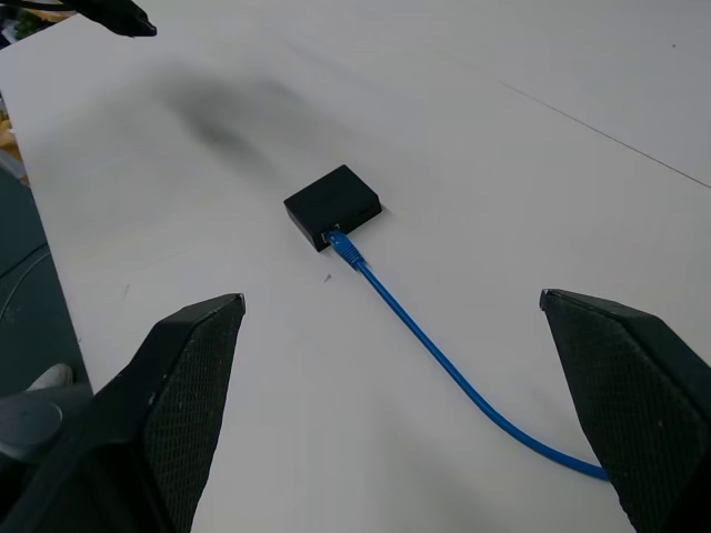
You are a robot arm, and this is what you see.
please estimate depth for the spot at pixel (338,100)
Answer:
The spot at pixel (338,100) lies at roughly 391 millimeters from the camera.
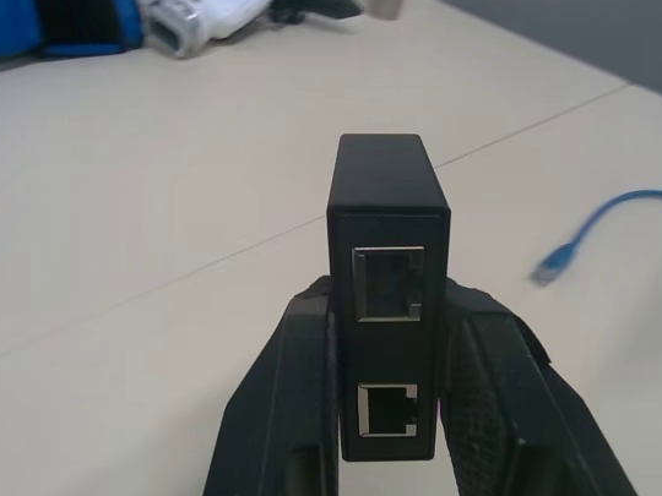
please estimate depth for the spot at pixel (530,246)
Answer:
The spot at pixel (530,246) lies at roughly 302 millimeters from the camera.
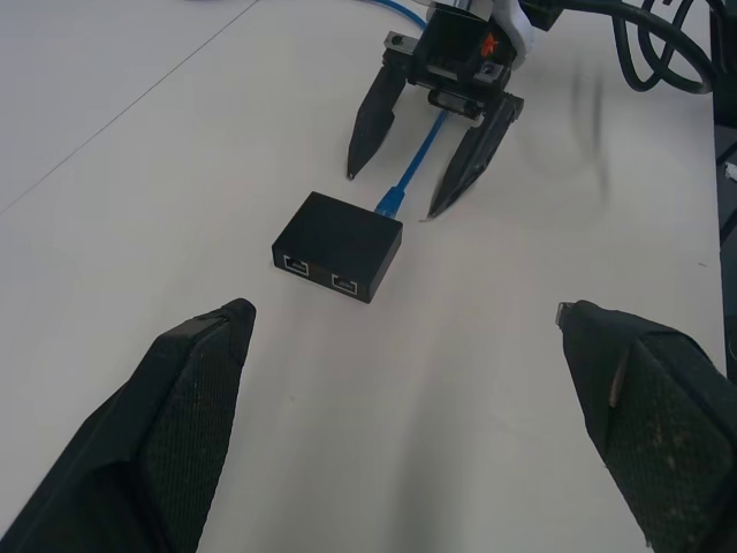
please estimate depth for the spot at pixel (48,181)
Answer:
The spot at pixel (48,181) lies at roughly 267 millimeters from the camera.
